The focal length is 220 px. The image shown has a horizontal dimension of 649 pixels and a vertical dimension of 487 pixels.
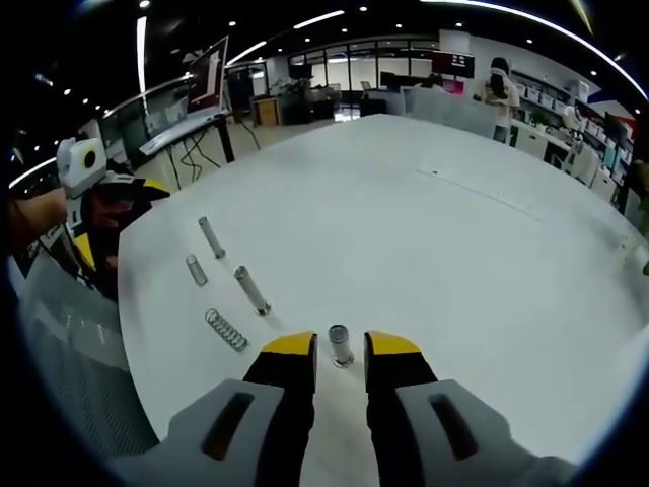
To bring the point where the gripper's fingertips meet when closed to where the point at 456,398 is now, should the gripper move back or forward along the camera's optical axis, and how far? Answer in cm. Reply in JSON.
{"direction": "back", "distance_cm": 8.2}

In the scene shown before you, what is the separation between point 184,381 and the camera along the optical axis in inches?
5.11

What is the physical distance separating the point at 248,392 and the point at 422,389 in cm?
5.8

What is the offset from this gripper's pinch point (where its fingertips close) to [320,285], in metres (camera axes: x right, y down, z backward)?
(-0.016, -0.017, -0.087)

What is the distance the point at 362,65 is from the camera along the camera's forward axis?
4169 millimetres

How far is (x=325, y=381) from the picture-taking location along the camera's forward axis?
0.458 feet

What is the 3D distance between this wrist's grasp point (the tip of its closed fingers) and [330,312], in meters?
0.062

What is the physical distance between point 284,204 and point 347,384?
0.277 meters

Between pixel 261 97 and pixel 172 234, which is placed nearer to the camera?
pixel 172 234

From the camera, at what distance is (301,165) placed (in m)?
0.461

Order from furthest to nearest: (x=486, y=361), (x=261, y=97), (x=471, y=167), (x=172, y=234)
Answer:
(x=261, y=97)
(x=471, y=167)
(x=172, y=234)
(x=486, y=361)

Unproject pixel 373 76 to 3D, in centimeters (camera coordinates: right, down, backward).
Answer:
(105.5, -426.0, -430.0)

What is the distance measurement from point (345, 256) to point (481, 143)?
784 millimetres

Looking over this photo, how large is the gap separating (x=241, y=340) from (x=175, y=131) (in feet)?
2.058

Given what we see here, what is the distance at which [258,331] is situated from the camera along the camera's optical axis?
176 millimetres

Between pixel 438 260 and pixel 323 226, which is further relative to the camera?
pixel 323 226

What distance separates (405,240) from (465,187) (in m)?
0.222

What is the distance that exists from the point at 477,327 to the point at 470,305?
25 mm

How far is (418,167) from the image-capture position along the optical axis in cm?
41.9

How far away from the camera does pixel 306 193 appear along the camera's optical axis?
35.9cm

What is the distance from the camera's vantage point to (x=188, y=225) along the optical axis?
1.058 feet

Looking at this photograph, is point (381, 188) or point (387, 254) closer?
point (387, 254)

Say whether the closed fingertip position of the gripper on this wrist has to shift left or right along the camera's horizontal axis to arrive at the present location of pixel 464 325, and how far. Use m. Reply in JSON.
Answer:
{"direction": "right", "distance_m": 0.117}

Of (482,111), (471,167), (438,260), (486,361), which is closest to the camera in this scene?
(486,361)

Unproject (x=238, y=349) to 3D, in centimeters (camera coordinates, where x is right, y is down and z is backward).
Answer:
(-8.4, 9.7, -16.0)

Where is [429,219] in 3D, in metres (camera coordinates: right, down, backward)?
(0.136, -0.030, -0.280)

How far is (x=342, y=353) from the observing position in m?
0.135
